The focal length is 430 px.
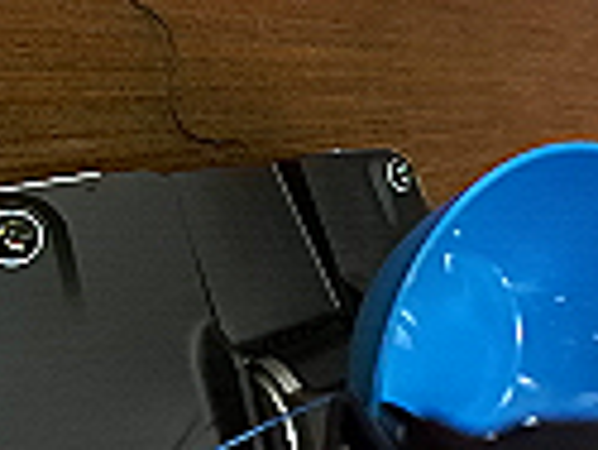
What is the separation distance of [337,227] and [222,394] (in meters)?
0.281

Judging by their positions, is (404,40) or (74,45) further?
(404,40)

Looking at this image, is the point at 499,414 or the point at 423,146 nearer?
the point at 499,414

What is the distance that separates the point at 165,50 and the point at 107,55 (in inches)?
4.44

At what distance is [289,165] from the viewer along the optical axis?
25.11 inches

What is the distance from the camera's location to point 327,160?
2.134 ft

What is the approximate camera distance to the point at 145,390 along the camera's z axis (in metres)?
0.429

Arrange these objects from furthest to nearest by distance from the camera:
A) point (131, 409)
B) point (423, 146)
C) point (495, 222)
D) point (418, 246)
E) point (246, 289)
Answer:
point (423, 146) → point (246, 289) → point (131, 409) → point (495, 222) → point (418, 246)

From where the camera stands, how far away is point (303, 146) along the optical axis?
0.981 meters

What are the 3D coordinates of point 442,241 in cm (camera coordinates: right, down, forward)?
(6.0, 0.7, 18.4)

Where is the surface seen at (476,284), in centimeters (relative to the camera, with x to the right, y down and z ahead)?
(7.9, 2.7, 19.7)

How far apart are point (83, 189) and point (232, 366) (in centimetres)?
24.7

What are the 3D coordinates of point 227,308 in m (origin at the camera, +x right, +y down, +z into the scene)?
(-0.088, 0.102, 0.525)

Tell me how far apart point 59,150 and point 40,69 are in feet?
0.484

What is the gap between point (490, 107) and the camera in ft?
4.406

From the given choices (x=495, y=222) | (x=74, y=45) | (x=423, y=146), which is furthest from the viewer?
(x=423, y=146)

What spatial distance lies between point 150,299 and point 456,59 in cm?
120.1

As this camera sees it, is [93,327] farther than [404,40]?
No

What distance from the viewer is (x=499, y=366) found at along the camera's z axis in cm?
20.2

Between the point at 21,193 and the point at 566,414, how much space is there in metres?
0.475

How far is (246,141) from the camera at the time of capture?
0.912 meters

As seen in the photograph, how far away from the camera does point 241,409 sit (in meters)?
0.424

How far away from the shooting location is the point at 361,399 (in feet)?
0.477
